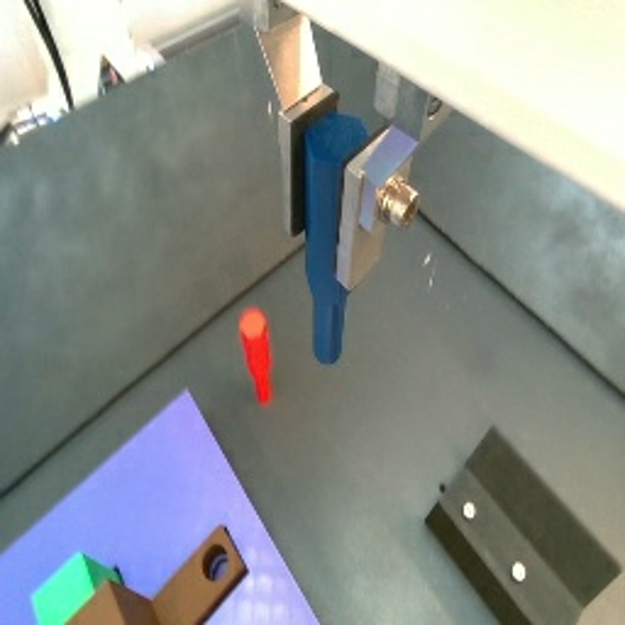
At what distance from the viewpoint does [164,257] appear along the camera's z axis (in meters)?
0.415

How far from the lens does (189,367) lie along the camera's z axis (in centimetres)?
42.3

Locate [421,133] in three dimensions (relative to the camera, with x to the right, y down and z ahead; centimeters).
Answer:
(3.3, -3.9, 10.8)

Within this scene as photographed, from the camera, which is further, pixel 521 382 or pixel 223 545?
pixel 521 382

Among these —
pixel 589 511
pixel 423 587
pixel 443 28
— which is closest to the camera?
pixel 443 28

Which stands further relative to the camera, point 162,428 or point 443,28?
point 162,428

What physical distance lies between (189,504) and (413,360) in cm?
25.6

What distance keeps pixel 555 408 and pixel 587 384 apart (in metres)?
0.048

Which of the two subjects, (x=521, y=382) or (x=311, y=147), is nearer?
(x=311, y=147)

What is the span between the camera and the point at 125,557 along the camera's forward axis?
28.9 centimetres

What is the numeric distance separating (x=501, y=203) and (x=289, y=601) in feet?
1.309

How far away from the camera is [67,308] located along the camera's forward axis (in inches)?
14.70

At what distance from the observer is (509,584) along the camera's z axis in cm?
28.2

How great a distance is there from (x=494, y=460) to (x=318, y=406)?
6.71 inches

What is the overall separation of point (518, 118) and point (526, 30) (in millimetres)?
11

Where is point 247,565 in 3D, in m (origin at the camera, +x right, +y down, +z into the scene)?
(-0.043, 0.141, 0.285)

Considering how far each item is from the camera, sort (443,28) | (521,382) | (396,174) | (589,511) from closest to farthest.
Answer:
1. (443,28)
2. (396,174)
3. (589,511)
4. (521,382)

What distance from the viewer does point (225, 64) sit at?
0.433 meters

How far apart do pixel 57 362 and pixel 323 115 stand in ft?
1.160

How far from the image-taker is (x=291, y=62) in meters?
0.129

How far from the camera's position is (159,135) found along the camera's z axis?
1.328 feet

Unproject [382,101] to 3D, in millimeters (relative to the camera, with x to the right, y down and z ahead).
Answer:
(24, -50, 118)

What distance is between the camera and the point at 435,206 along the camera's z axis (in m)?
0.511
